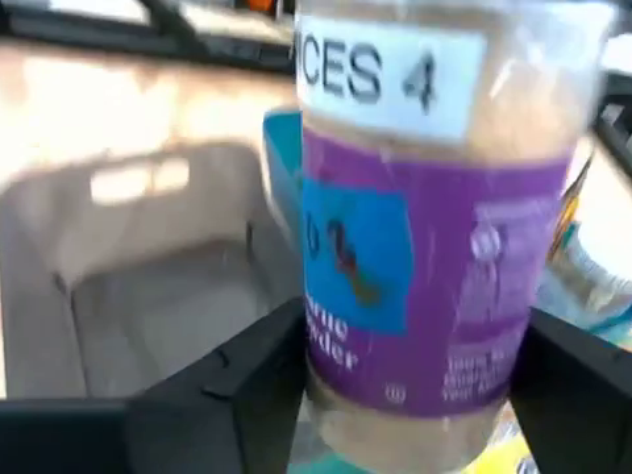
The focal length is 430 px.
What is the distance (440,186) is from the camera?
5.9 cm

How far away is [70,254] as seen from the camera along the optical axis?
0.948 feet

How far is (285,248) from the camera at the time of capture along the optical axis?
309 mm

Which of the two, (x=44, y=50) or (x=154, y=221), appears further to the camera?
(x=44, y=50)

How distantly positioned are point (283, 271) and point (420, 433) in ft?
0.728

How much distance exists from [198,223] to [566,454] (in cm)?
28.1

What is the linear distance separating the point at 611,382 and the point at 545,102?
0.137 ft

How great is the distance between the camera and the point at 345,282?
0.071 meters

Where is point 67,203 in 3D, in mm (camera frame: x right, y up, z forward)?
(-171, 23, 314)

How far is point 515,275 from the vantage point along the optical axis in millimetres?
67

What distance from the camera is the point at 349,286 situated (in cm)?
7.1

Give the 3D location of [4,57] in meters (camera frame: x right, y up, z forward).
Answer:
(-0.297, 0.173, 0.440)

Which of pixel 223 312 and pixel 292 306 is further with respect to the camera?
pixel 223 312

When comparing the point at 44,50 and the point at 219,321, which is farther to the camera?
the point at 44,50

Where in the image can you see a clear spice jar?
[421, 250]

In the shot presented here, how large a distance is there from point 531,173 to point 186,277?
0.843 ft

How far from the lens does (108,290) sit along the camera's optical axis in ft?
0.903

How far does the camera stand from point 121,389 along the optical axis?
23.6 centimetres
